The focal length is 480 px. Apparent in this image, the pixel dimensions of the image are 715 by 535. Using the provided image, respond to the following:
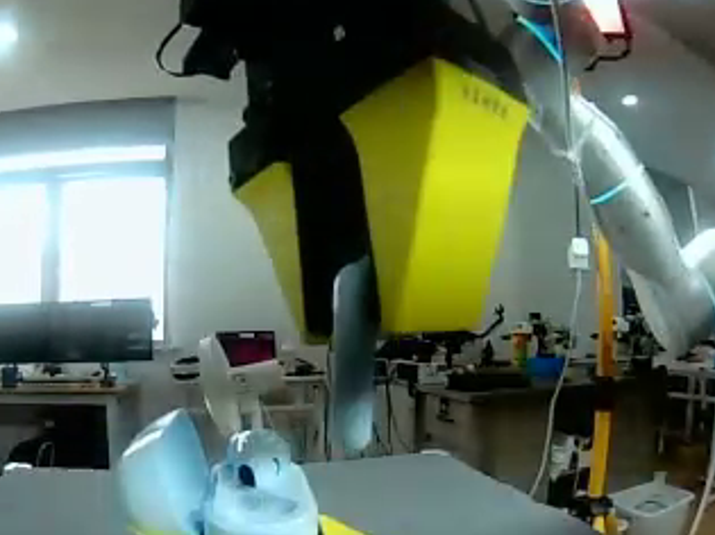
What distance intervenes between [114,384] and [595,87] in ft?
11.51

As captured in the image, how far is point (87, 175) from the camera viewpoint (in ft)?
8.61

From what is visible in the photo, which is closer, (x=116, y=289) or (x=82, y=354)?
(x=82, y=354)

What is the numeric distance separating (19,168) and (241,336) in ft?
6.17

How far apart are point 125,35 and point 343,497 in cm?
246.9

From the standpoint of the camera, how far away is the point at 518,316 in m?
3.06

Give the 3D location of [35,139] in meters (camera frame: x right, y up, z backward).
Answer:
(-1.992, 0.917, -2.490)

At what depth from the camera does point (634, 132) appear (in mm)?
3184

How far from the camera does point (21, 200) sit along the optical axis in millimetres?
2480

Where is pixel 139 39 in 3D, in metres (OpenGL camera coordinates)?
(-1.066, 1.261, -2.145)

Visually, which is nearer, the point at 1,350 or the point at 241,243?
the point at 1,350

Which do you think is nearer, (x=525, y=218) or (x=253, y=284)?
(x=253, y=284)

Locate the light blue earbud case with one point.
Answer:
(259, 531)

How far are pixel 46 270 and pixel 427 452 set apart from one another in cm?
265.9

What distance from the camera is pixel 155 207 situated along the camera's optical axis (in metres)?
2.73

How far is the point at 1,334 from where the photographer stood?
1.98 m

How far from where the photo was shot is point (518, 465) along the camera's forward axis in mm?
1521

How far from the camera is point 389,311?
6.7cm
